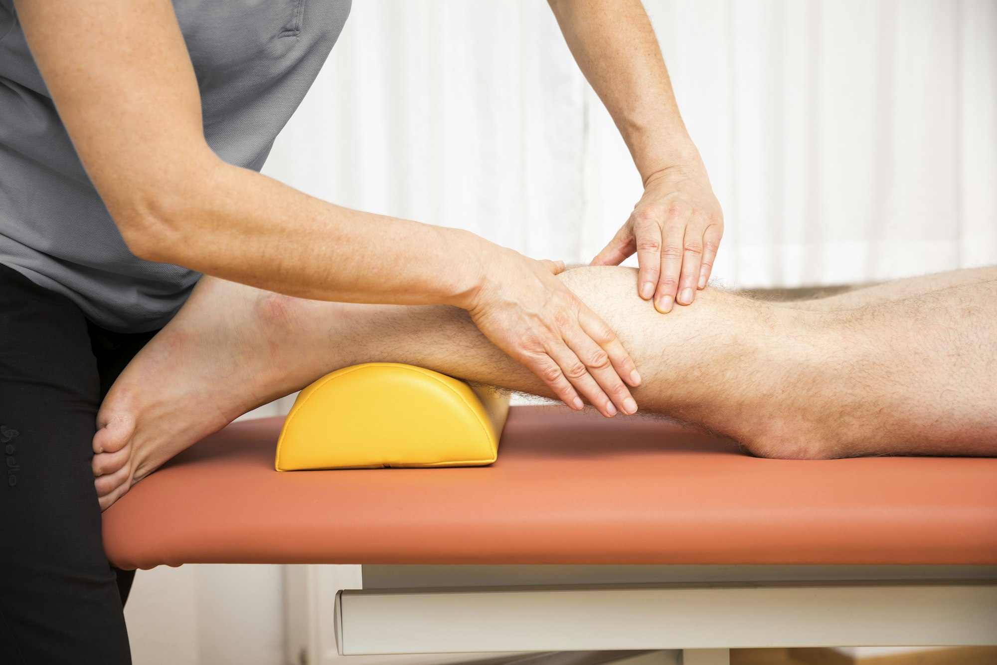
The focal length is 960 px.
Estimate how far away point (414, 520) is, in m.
0.684
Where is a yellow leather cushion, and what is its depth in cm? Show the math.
Position in the image: (391, 420)
Edge pixels: (283, 426), (506, 414)
Apparent span = sqrt((506 - 283)**2 + (426 - 414)**2) = 223 px
Real span ~ 18.0 cm
Depth = focal length * real span / apparent span = 960 * 18.0 / 223 = 77.5 cm
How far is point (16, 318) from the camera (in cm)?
74.3
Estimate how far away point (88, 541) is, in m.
0.699
